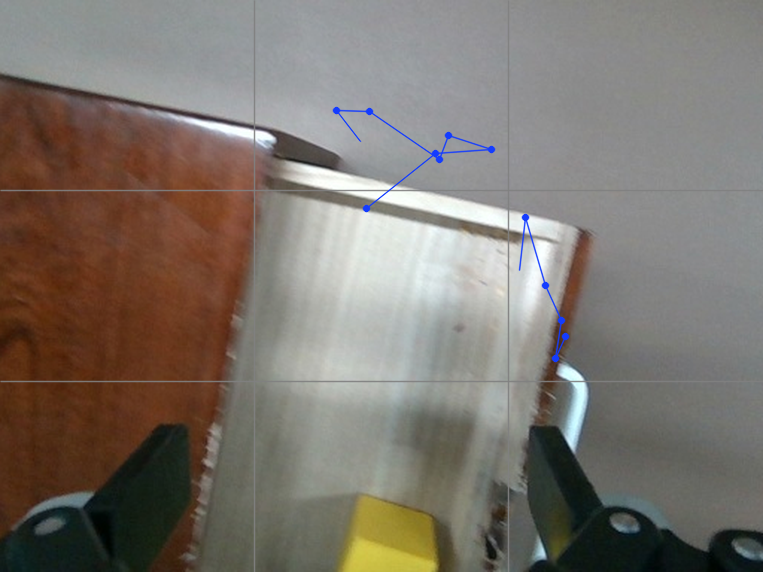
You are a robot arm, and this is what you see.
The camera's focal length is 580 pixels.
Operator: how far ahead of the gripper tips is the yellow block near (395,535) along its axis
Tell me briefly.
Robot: About 157 mm.
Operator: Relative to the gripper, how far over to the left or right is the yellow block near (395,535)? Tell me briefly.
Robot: Probably 10 mm to the right.
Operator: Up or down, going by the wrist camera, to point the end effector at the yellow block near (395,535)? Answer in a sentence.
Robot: Shift down.
